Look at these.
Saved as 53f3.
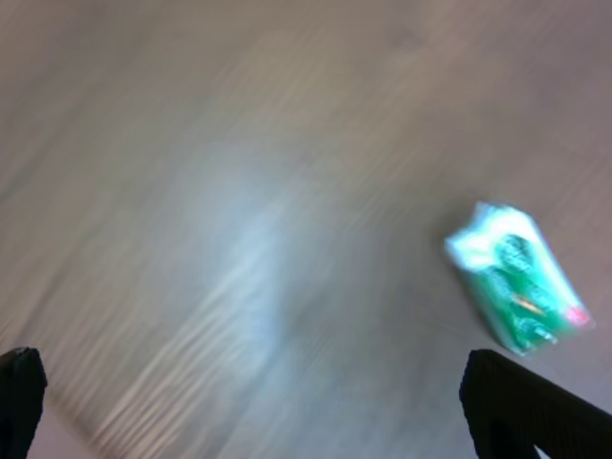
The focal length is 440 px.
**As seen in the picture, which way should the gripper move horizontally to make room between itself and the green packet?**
Left

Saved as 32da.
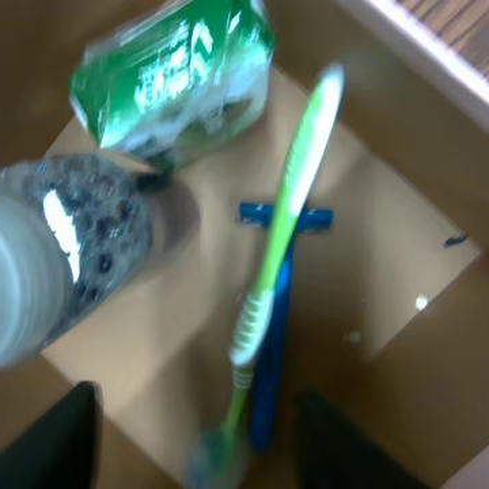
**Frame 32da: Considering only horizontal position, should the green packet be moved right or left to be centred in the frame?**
Right

